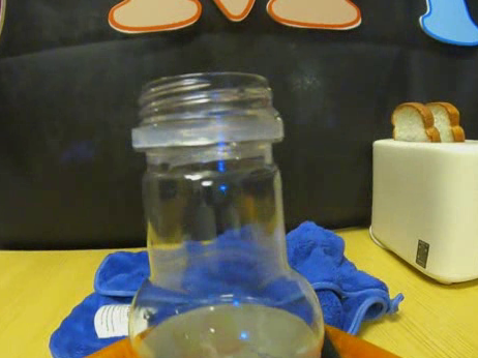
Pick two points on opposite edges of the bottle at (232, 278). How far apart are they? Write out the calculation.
Actual size ≈ 4.8 cm
Edge pixels: (148, 278), (303, 278)
Size in the image = 303 - 148 = 155 px
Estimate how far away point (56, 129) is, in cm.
38.7
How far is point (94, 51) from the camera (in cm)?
36.3
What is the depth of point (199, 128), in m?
0.079
